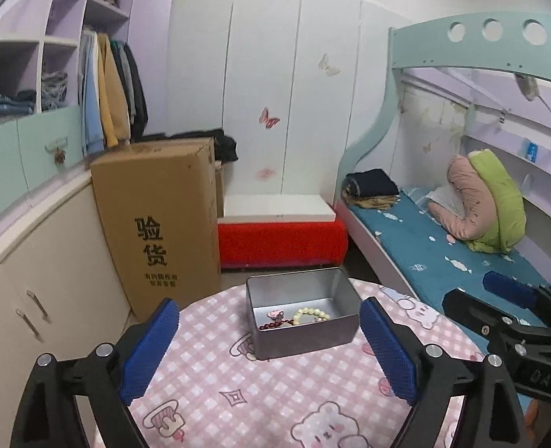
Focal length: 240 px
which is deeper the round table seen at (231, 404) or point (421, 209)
It's point (421, 209).
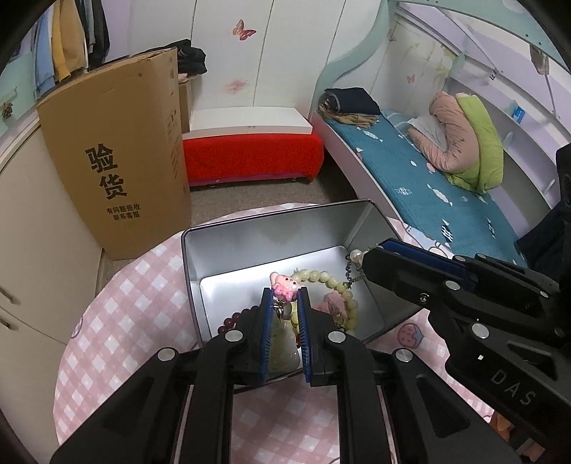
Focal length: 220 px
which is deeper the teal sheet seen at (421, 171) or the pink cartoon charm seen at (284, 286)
It's the teal sheet.
